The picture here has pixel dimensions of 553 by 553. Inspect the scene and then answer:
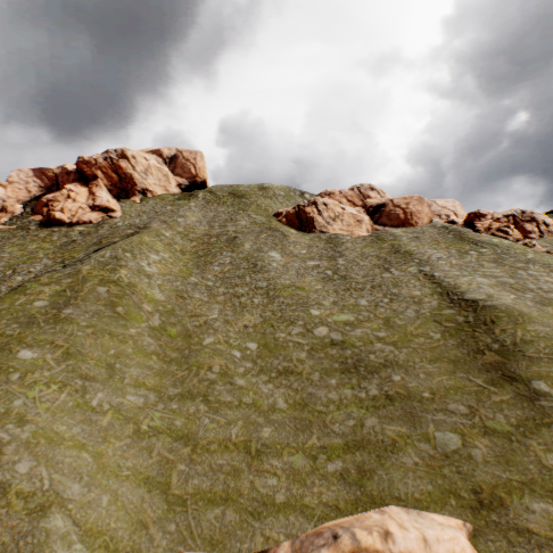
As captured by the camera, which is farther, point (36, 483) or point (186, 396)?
point (186, 396)

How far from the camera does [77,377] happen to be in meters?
22.0

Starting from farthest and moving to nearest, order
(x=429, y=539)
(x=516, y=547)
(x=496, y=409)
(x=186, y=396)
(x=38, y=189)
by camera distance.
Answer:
(x=38, y=189), (x=186, y=396), (x=496, y=409), (x=516, y=547), (x=429, y=539)

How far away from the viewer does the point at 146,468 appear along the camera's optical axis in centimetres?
1750

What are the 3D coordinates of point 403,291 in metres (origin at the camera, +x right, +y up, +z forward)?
(11.96, -1.35, 34.31)

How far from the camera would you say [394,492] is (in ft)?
52.3

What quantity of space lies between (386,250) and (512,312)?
2034cm

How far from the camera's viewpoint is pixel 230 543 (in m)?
14.6

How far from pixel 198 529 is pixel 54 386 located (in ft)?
37.3

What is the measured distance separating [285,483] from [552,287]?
2982 centimetres

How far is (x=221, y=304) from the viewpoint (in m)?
34.9

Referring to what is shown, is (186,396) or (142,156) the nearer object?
(186,396)

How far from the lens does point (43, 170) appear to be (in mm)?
71513

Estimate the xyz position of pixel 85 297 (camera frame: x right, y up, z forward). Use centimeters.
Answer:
(-1581, -165, 3064)

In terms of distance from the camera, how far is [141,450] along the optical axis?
1847 cm

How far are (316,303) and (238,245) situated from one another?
61.3 ft

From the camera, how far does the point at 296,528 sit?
49.3 ft

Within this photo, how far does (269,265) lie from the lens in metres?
42.4

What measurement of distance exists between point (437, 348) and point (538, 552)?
1338 centimetres

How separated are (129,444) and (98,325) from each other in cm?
1158

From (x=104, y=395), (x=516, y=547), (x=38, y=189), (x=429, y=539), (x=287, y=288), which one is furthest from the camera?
(x=38, y=189)

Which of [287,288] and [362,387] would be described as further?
[287,288]

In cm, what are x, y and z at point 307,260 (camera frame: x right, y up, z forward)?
(396, 220, 4582)
